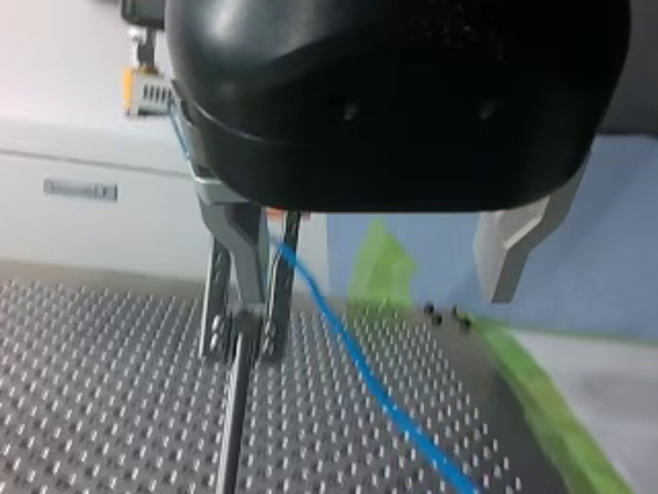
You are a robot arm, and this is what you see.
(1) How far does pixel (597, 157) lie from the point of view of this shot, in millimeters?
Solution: 1053 millimeters
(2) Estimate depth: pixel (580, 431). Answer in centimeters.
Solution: 45.0 centimeters
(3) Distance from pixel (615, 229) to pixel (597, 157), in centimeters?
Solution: 17.4 centimeters
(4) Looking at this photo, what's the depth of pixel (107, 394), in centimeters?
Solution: 39.9 centimeters
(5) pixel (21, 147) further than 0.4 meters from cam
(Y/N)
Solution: Y
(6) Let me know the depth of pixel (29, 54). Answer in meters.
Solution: 1.220 meters
